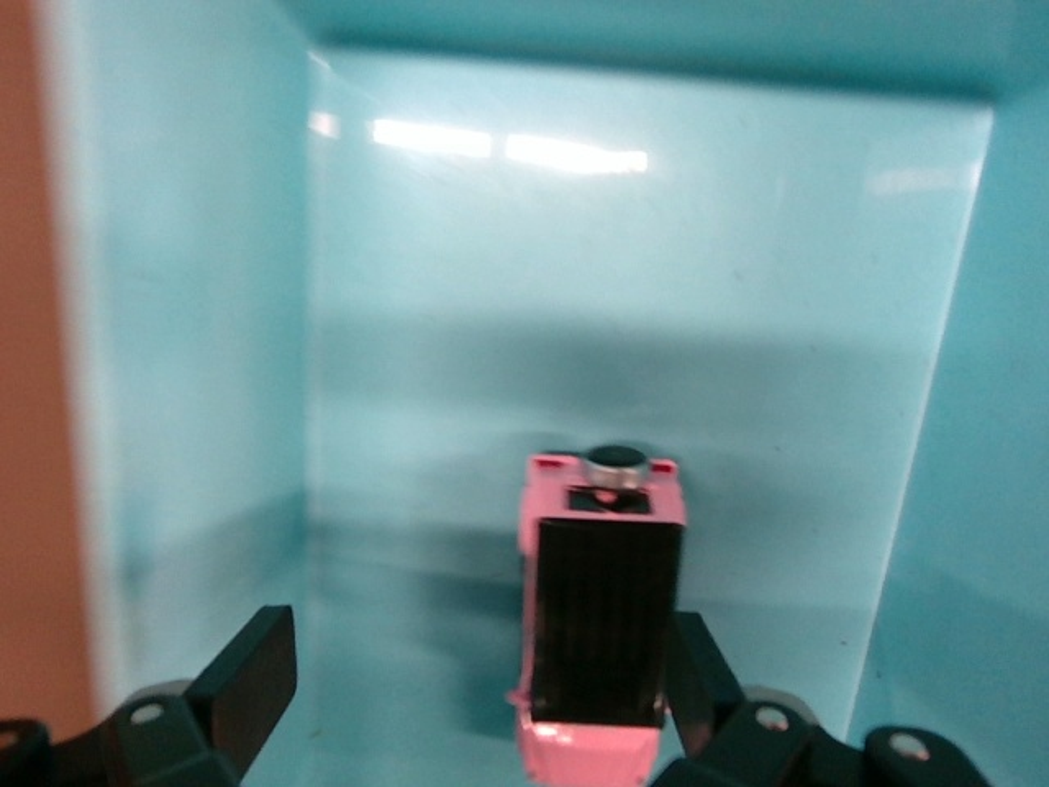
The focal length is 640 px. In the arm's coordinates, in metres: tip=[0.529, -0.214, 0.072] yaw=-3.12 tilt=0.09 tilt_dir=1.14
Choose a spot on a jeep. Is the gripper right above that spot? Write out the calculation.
Jeep: at (602, 632)
Where the gripper would land: (505, 515)
Gap right in the picture ~ 0.033 m
Gap up in the picture ~ -0.016 m
Picture right, in the arm's axes = (cos(yaw), sin(yaw)) = (cos(-3.12), sin(-3.12)) = (-1.000, -0.022)
Picture up, in the arm's axes = (-sin(yaw), cos(yaw)) = (0.022, -1.000)
Move = gap right * picture right + gap up * picture up = 0.033 * (-1.000, -0.022) + (-0.016) * (0.022, -1.000) = (-0.033, 0.015) m
Target = tip + move = (0.529, -0.214) + (-0.033, 0.015) = (0.496, -0.199) m
Distance to move = sqrt((-0.033)**2 + 0.015**2) = 0.036 m
Lined up (within 0.02 m)? 0.036 >= 0.02, so no
